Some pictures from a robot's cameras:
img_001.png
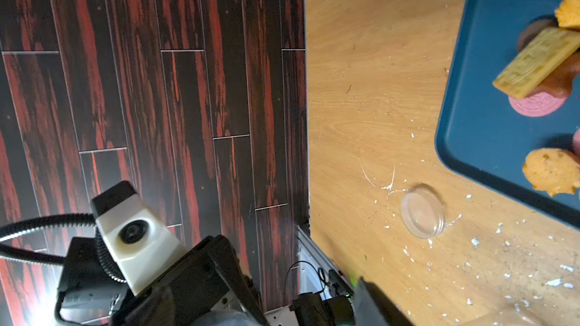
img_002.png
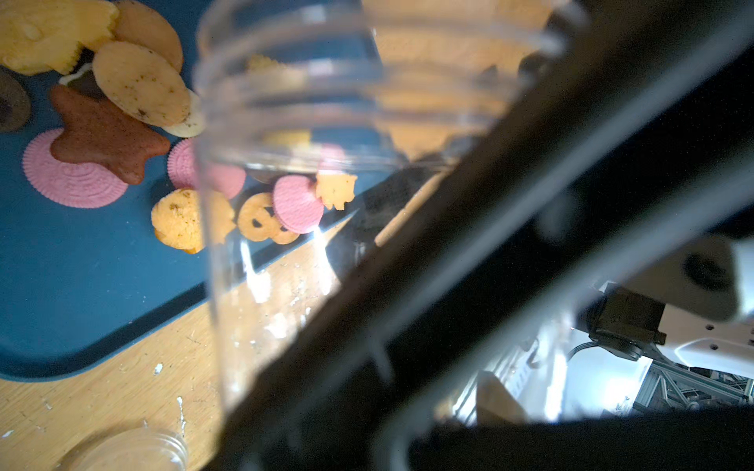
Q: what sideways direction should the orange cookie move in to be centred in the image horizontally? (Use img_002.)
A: Right
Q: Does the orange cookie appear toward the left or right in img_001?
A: Right
